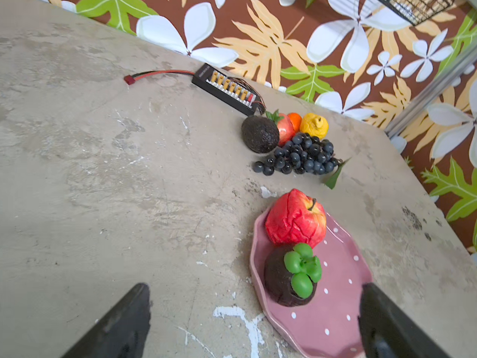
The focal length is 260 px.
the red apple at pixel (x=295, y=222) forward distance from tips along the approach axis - 172 mm.
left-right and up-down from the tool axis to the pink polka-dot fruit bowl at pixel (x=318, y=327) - Right 74 mm, then down 212 mm.
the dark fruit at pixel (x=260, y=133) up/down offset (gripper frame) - Down 72 mm.
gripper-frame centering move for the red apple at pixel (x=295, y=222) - Right 48 mm, then down 114 mm.
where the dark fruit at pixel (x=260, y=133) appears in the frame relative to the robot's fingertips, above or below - Above.
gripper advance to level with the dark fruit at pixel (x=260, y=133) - 329 mm.
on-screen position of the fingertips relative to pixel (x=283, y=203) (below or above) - Below.
